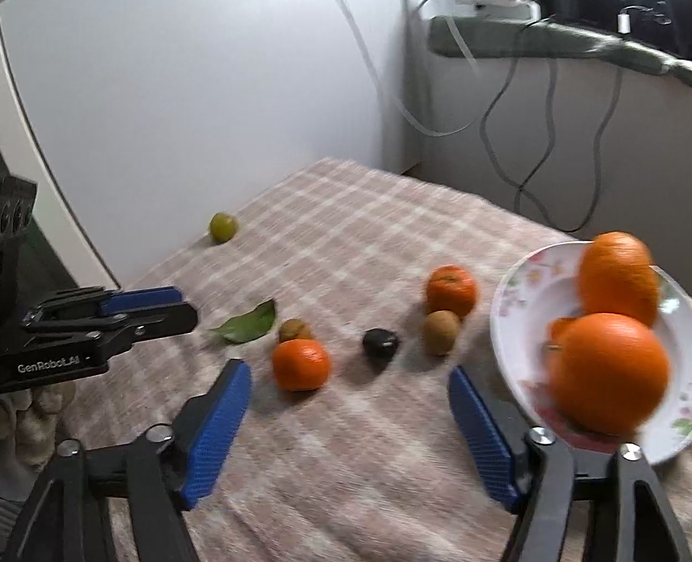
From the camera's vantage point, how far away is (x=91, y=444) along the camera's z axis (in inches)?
7.65

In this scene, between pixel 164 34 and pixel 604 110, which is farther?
pixel 604 110

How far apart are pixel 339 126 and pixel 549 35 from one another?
0.382 metres

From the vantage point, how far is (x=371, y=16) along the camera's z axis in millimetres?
448

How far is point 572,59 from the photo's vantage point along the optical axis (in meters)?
0.337

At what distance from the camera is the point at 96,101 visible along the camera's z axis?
0.830ft

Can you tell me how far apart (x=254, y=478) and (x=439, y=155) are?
657 mm

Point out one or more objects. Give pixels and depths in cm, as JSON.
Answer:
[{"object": "floral plate", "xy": [526, 289], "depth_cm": 21.3}]

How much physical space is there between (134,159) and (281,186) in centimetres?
20.0

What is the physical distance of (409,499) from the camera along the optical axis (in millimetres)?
152

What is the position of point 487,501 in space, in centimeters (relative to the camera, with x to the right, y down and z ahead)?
(7.6, 11.8, 14.2)

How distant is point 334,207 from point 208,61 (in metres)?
0.244

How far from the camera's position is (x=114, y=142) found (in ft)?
0.953

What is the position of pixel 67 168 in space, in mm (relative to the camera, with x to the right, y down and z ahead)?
(-303, -122, 261)

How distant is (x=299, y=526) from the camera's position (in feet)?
0.485

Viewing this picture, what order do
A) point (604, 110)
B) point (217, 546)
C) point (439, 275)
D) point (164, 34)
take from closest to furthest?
point (217, 546)
point (439, 275)
point (164, 34)
point (604, 110)

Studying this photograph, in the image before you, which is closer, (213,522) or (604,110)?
(213,522)

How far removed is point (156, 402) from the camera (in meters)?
0.220
